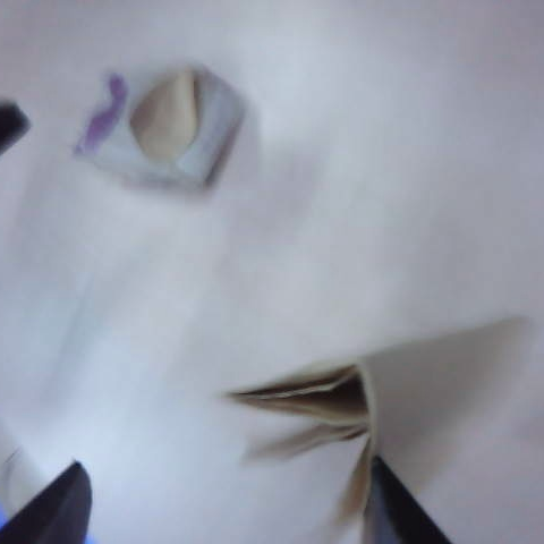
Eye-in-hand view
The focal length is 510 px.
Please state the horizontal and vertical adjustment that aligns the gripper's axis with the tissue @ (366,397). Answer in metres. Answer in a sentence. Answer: To line the gripper up with the tissue @ (366,397) in its own frame, it should move 0.038 m right and 0.056 m down.
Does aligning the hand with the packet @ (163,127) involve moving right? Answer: No
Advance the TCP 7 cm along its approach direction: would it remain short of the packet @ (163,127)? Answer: Yes
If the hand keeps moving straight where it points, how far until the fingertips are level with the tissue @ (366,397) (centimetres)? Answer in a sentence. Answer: Moving straight along its axis, the tool tip reaches the level of the tissue @ (366,397) after 7.4 cm.
